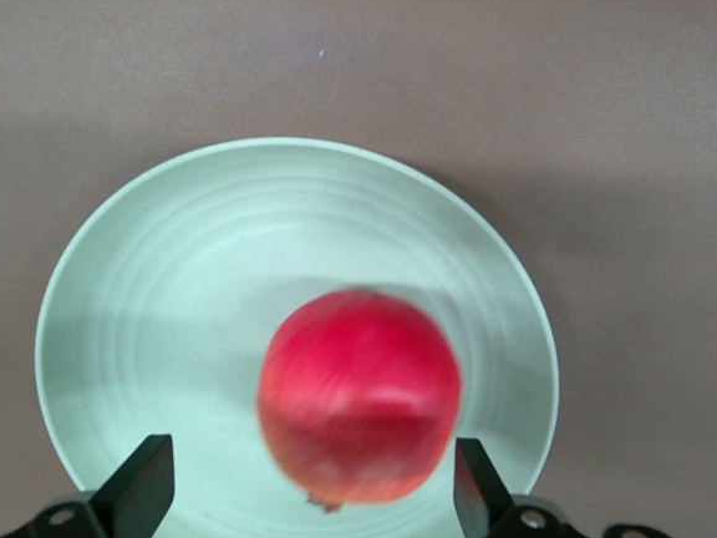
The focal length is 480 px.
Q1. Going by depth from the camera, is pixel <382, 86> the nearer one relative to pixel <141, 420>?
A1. yes

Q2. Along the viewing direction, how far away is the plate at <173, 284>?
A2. Around 21.4 centimeters.

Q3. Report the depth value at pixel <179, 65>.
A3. 19.9 centimeters from the camera.

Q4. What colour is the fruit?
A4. The fruit is mostly pinkish red.

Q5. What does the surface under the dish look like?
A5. It is a plain, smooth, brownish-grey surface.

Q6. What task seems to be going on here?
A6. Picking up or placing a pomegranate

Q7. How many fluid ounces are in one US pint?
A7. There are 16 US fluid ounces in one US pint.

